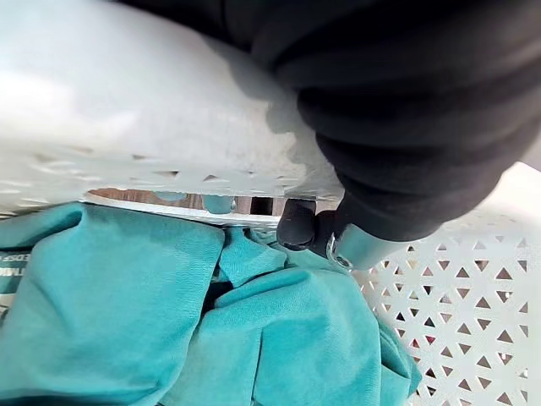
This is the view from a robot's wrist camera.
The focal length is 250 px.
1. Straight-line distance, the surface at <366, 225> to the surface at <169, 178>? Tell me briefly.
I'd say 6.7 cm.
2. Distance of the surface at <457, 300> from the lens? Tell me briefly.
About 17.6 cm.
3. How long would a straight line from the surface at <350, 183> to the surface at <393, 249> be? Tell me briefly.
The distance is about 3.5 cm.
4. Which object, the surface at <203, 126> or the surface at <393, 249>, has more distance to the camera? Tell me briefly.
The surface at <393, 249> sits farther back.
5. Compare the depth of the surface at <350, 183> and the surface at <146, 277>; which is closer to the camera? Tell me briefly.
It looks like the surface at <350, 183> is nearer.
6. distance camera the surface at <169, 178>
Tell me briefly.
The surface at <169, 178> sits about 8.4 cm away.
7. Tell me the distance from the camera to the surface at <366, 225>. Tell me briefly.
8.6 cm.
8. distance from the surface at <146, 277> to the surface at <457, 300>? Tell me briefly.
I'd say 20.0 cm.
